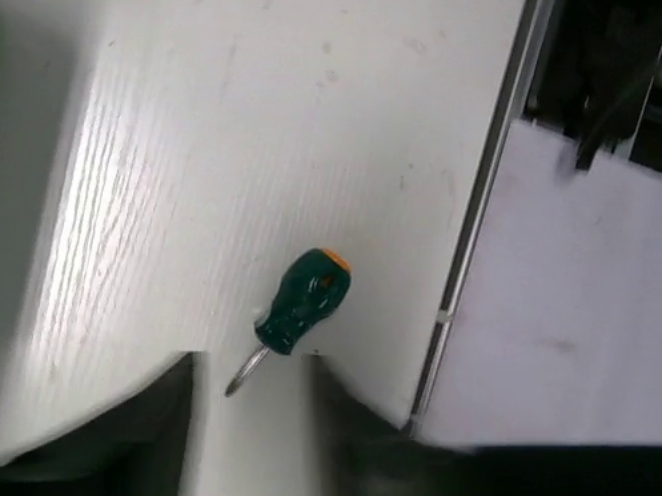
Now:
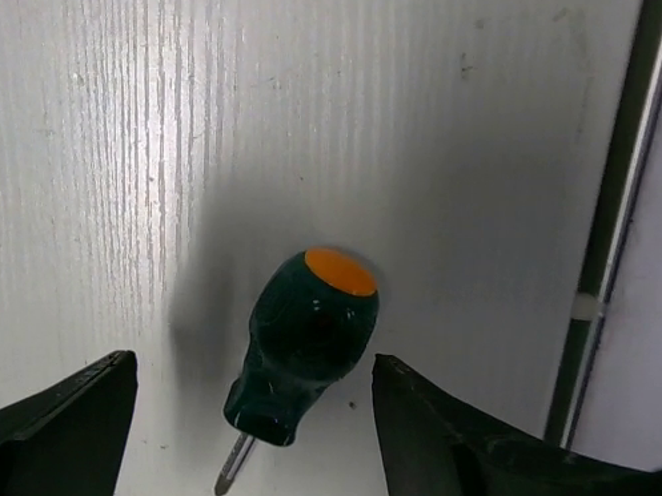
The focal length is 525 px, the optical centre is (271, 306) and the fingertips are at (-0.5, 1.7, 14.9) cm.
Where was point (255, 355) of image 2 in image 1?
[285, 294]
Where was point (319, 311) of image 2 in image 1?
[327, 273]
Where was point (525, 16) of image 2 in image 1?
[430, 167]
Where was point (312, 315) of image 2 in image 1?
[323, 275]
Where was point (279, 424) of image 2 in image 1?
[288, 338]
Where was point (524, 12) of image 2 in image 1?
[429, 165]
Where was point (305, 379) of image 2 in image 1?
[313, 309]
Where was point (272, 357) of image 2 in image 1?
[297, 294]
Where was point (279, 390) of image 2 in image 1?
[296, 314]
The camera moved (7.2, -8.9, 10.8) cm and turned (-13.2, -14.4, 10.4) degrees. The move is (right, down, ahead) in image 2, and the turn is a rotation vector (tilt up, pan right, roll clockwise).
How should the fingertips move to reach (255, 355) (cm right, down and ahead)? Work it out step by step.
In image 1: (285, 294)
Lens distortion: small
Corrected for the turn = (285, 294) rotated by (13.2, 14.4, -10.4) degrees = (409, 152)
Parallax in y = 152 - 355 = -203 px
Pixels from centre = 152 - 306 = -154 px
Depth = (focal length * move down - pixels from centre * move ahead) / parallax = (525 * (-8.9) - (-154) * 10.8) / (-203) = (-4672.5 - (-1663.2)) / (-203) = -3009.3 / (-203) = 14.8 cm
Right of the camera = (x - centre x) * depth / focal length = (255 - 271) * 14.8 / 525 = -0.5 cm
Down from the camera = (y - centre y) * depth / focal length = (355 - 306) * 14.8 / 525 = 1.4 cm
Offset = (right, down, depth) - fingertips = (-0.5, 1.4, 14.8) - (-0.5, 1.7, 14.9) = (0.0, -0.3, -0.1) cm
Between the fingers? yes
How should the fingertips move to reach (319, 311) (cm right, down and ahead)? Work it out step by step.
In image 1: (327, 273)
Lens distortion: small
Corrected for the turn = (327, 273) rotated by (13.2, 14.4, -10.4) degrees = (453, 118)
Parallax in y = 118 - 311 = -193 px
Pixels from centre = 118 - 306 = -188 px
Depth = (focal length * move down - pixels from centre * move ahead) / parallax = (525 * (-8.9) - (-188) * 10.8) / (-193) = (-4672.5 - (-2030.4)) / (-193) = -2642.1 / (-193) = 13.7 cm
Right of the camera = (x - centre x) * depth / focal length = (319 - 271) * 13.7 / 525 = 1.3 cm
Down from the camera = (y - centre y) * depth / focal length = (311 - 306) * 13.7 / 525 = 0.1 cm
Offset = (right, down, depth) - fingertips = (1.3, 0.1, 13.7) - (-0.5, 1.7, 14.9) = (1.8, -1.6, -1.2) cm
Between the fingers? no
